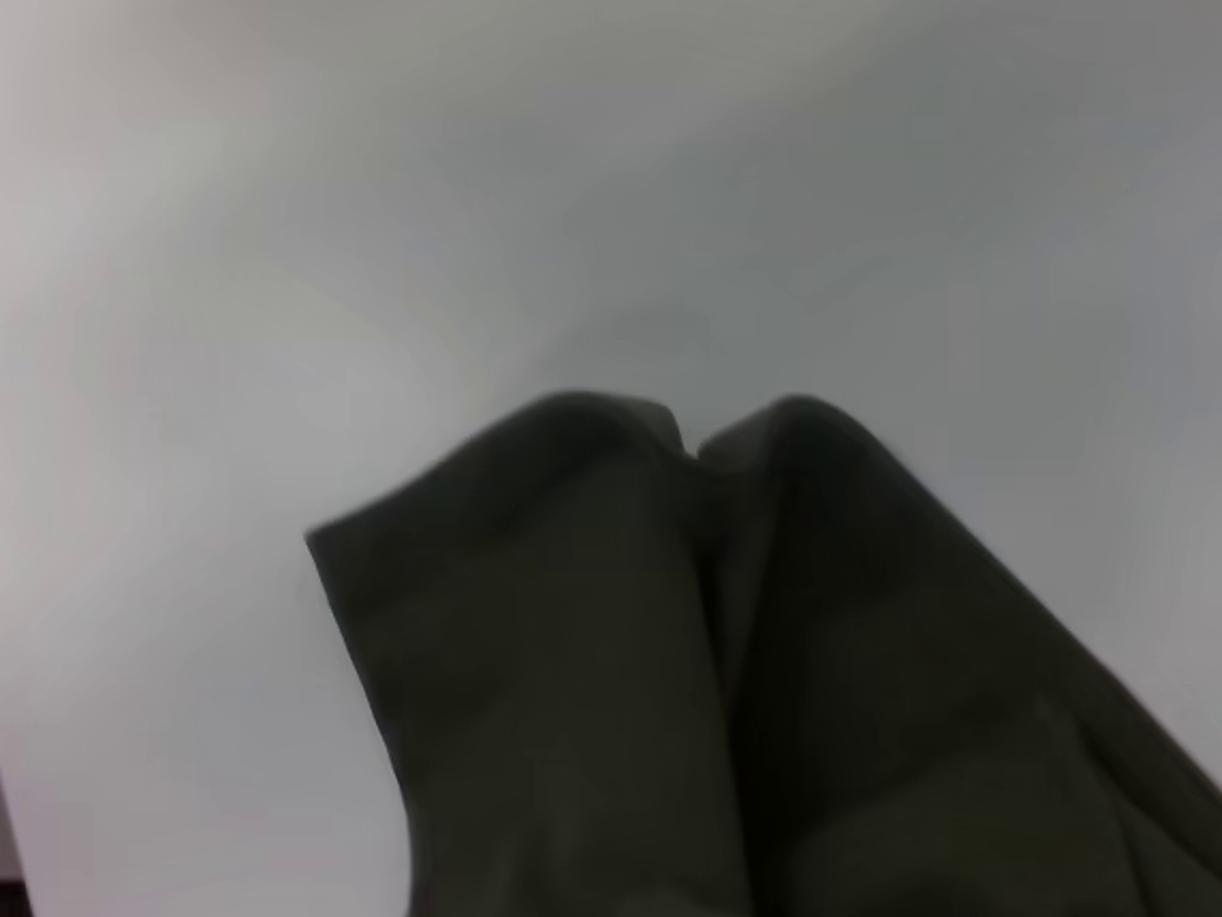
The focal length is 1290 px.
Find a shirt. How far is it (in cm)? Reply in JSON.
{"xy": [710, 729], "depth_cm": 28.3}
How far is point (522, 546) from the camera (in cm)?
31.6
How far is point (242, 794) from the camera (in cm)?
33.3
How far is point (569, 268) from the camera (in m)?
0.35
